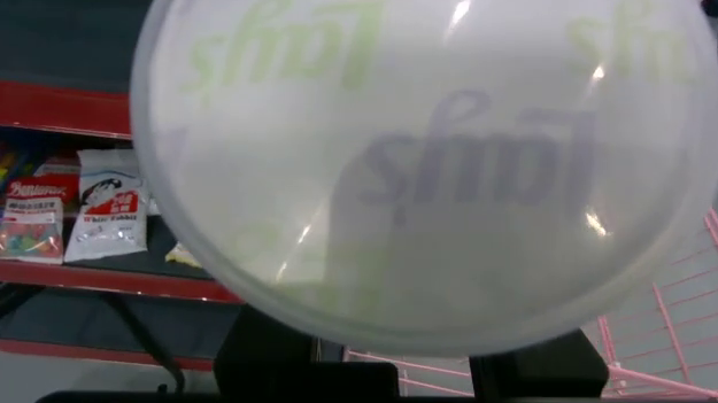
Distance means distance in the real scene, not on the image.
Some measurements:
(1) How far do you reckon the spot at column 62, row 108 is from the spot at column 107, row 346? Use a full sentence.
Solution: A straight line from the spot at column 62, row 108 to the spot at column 107, row 346 would be 87.0 cm long.
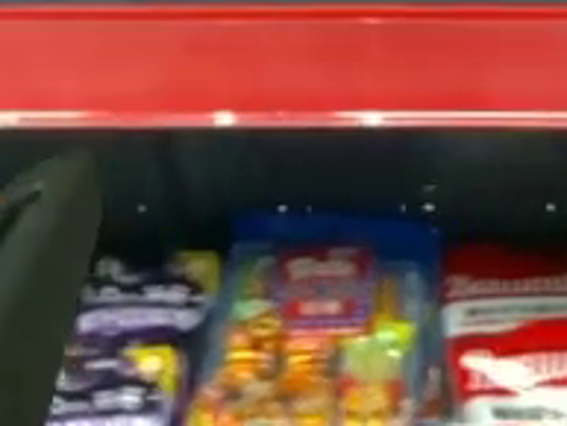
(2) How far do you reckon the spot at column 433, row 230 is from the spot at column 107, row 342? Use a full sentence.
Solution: A straight line from the spot at column 433, row 230 to the spot at column 107, row 342 would be 26.4 cm long.
